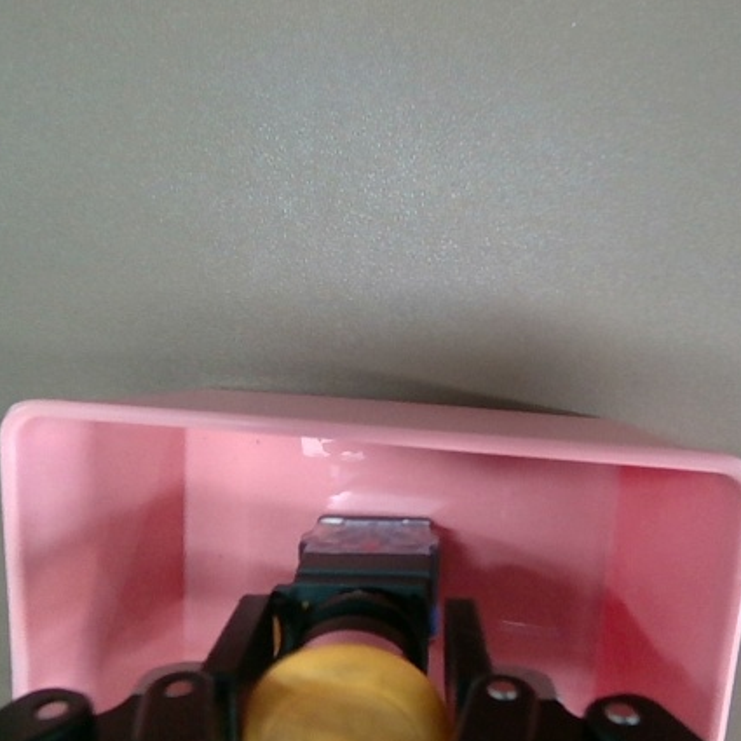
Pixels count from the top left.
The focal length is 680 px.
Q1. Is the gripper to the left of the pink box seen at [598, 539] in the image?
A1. Yep.

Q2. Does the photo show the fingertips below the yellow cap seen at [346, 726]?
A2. Nope.

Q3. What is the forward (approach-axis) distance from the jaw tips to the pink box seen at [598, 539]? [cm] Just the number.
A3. 3.5

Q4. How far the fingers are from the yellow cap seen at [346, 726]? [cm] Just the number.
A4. 3.9

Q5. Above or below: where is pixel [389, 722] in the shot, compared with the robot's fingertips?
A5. Below.

